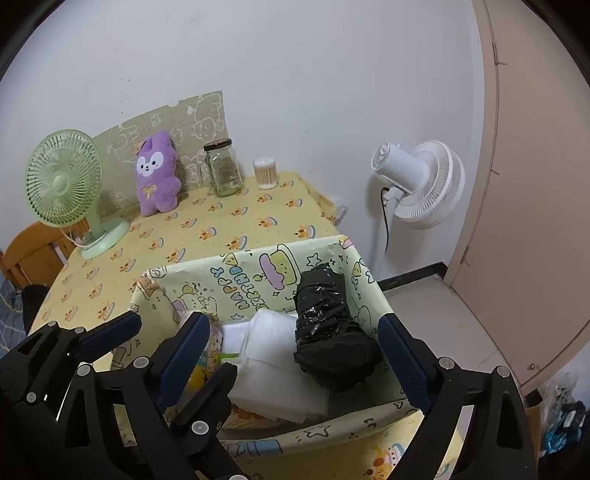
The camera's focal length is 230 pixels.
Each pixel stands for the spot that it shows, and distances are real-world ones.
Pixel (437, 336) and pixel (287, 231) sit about 98.9 cm from each other.
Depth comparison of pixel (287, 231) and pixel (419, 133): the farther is pixel (419, 133).
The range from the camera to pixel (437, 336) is 90.1 cm.
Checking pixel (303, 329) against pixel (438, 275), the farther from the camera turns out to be pixel (438, 275).
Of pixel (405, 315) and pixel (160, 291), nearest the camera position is pixel (160, 291).
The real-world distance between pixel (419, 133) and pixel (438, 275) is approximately 90.5 cm.
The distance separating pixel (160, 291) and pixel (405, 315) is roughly 113.1 cm.
